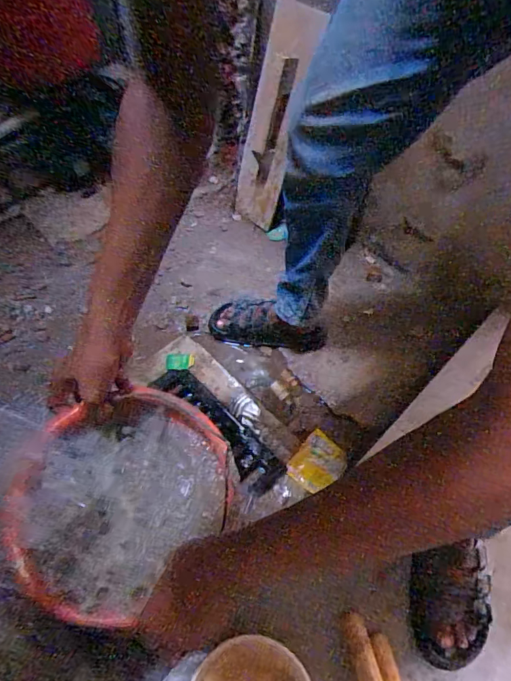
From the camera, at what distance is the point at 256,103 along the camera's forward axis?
1078mm

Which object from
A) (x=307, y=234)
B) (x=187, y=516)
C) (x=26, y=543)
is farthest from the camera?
(x=307, y=234)

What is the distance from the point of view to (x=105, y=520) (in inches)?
18.49

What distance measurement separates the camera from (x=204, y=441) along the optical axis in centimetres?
53.4

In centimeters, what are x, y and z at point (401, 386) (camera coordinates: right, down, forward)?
(32.7, 10.3, 96.9)

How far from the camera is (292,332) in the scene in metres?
1.047

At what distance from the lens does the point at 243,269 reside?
3.976 feet

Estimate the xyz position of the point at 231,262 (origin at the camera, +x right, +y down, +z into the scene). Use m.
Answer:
(-0.067, -0.215, 1.200)

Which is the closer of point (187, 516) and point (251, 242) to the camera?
point (187, 516)

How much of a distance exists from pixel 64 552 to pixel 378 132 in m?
0.640

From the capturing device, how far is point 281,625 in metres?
0.597

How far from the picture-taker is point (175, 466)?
51.6 cm

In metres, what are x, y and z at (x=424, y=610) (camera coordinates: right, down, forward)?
(0.255, 0.408, 0.645)

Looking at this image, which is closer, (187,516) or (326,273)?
(187,516)

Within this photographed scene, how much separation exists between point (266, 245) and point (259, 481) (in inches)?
27.29

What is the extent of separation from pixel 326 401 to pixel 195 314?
1.261ft

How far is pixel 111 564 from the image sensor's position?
0.445m

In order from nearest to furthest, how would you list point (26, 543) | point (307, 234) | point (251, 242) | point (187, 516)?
point (26, 543) → point (187, 516) → point (307, 234) → point (251, 242)

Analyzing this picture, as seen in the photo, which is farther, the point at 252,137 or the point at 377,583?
the point at 252,137

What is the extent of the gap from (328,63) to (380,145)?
0.125 meters

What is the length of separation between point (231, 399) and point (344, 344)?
30.9 cm

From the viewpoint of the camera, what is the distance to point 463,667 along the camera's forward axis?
0.632m

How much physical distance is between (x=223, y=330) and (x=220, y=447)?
538 mm
